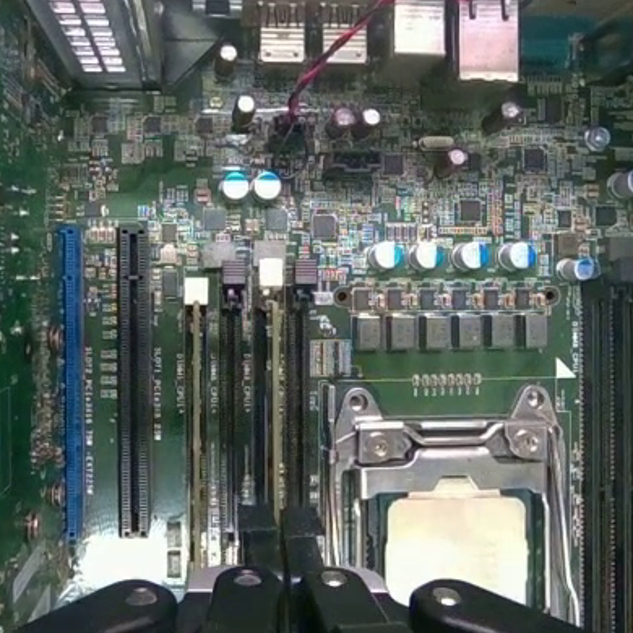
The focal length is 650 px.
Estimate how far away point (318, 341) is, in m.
0.197
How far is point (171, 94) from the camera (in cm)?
19.6
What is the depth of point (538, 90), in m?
0.202
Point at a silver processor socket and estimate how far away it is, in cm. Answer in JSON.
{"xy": [458, 531], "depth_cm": 19.2}
